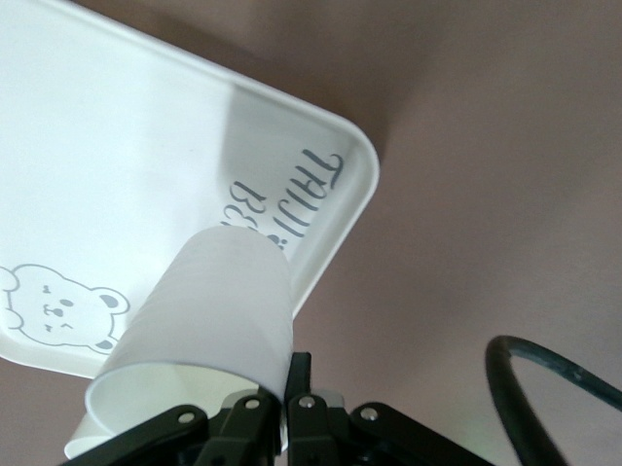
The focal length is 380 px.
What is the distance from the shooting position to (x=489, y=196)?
0.220 meters

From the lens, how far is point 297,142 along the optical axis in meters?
0.200

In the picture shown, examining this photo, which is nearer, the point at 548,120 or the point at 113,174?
the point at 548,120

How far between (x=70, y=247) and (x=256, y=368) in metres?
0.199

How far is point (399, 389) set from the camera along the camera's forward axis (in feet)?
1.179

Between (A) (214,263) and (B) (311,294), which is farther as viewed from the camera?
(B) (311,294)

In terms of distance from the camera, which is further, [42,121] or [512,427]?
[42,121]

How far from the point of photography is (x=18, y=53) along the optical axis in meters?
0.175

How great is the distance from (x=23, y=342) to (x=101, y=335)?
7.3cm

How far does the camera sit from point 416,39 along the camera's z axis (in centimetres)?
16.9

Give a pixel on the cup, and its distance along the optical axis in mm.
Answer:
[210,321], 127 mm

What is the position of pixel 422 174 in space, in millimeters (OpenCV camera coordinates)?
(63, -33, 213)

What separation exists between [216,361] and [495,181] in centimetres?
18.1

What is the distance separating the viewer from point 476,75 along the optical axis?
17.7cm

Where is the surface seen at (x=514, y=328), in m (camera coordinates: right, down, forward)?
(0.164, 0.077, 0.299)

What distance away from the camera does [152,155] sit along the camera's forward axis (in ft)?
0.680

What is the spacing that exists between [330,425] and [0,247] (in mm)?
266

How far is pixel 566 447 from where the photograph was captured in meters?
0.418

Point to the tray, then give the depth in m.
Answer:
(117, 165), 0.213 m
